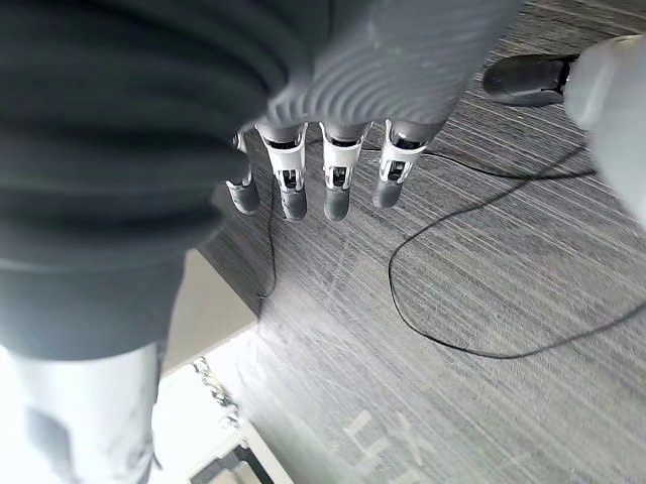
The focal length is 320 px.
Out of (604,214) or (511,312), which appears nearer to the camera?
(604,214)

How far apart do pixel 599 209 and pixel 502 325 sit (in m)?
0.31

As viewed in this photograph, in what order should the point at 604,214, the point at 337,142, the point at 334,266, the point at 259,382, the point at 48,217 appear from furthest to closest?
1. the point at 259,382
2. the point at 334,266
3. the point at 604,214
4. the point at 337,142
5. the point at 48,217

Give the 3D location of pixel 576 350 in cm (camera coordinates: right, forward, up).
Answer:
(52.6, 62.1, -17.9)

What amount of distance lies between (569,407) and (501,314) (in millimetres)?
235

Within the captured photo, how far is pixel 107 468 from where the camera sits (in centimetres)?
6.4

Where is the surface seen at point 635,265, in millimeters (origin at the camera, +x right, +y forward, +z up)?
(533, 511, -10)

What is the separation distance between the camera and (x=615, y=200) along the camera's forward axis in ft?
1.64

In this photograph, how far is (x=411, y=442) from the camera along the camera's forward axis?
1.11 metres

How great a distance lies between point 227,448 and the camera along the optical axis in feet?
8.42

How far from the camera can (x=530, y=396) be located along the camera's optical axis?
28.63 inches

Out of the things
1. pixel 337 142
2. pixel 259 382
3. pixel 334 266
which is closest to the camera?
pixel 337 142

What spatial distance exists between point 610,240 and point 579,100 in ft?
1.25

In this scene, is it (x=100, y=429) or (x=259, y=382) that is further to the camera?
(x=259, y=382)

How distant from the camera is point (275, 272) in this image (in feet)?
4.54

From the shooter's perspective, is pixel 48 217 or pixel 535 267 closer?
pixel 48 217

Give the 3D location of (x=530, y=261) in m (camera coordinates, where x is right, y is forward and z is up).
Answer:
(0.435, 0.623, -0.004)

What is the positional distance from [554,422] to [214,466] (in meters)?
2.31

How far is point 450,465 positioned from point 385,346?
1.393 feet

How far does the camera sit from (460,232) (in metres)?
0.70

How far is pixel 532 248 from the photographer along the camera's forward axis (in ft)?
2.01

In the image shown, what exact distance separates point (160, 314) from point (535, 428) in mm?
968

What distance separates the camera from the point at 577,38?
0.46 metres
